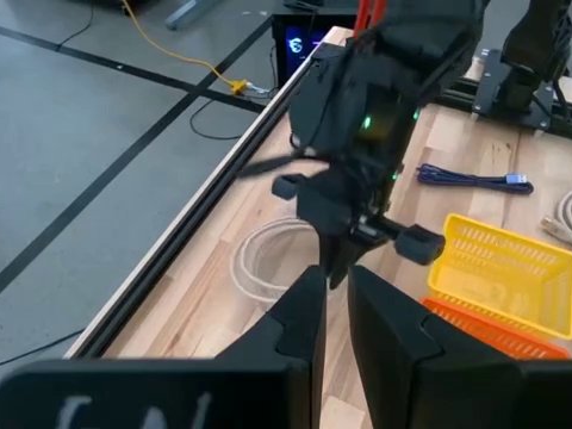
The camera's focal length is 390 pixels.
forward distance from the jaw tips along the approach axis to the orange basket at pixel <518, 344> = 23cm
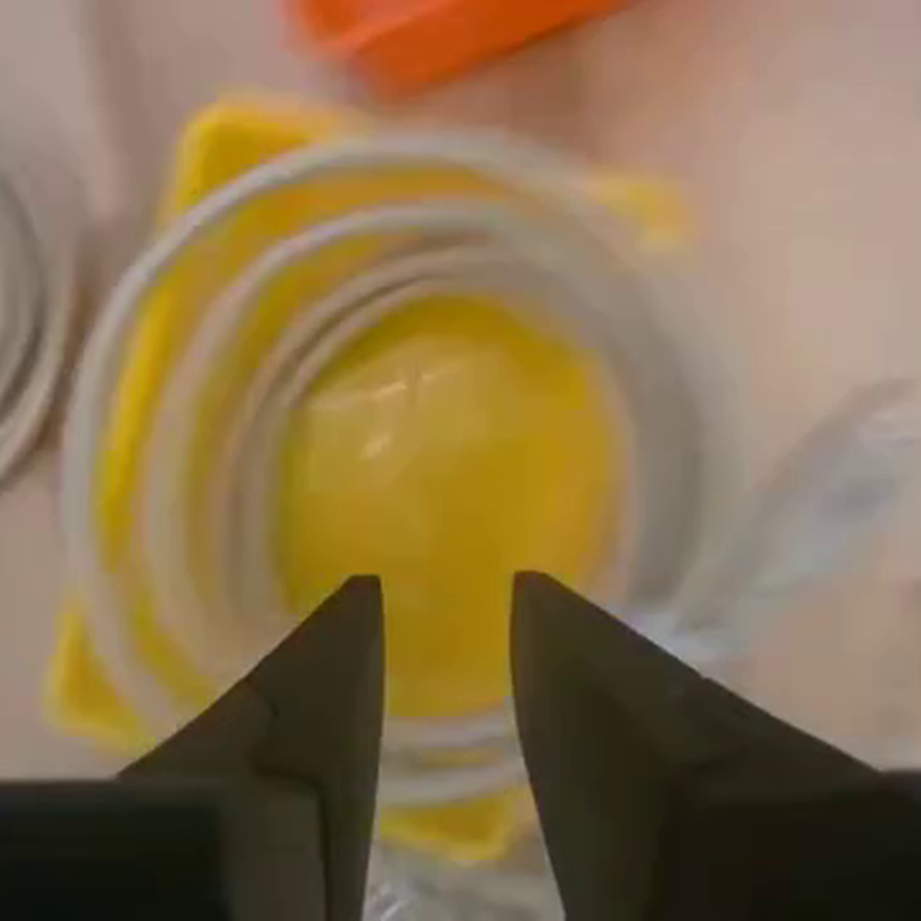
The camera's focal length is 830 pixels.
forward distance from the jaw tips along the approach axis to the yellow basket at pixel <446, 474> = 12cm
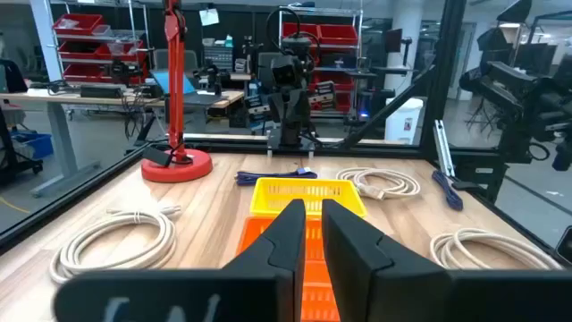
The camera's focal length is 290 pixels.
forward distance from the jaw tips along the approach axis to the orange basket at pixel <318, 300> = 14cm
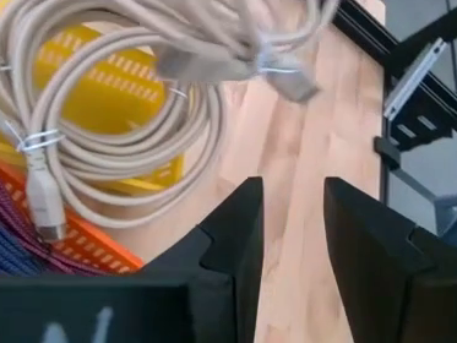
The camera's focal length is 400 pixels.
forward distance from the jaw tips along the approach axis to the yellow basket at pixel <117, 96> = 24cm
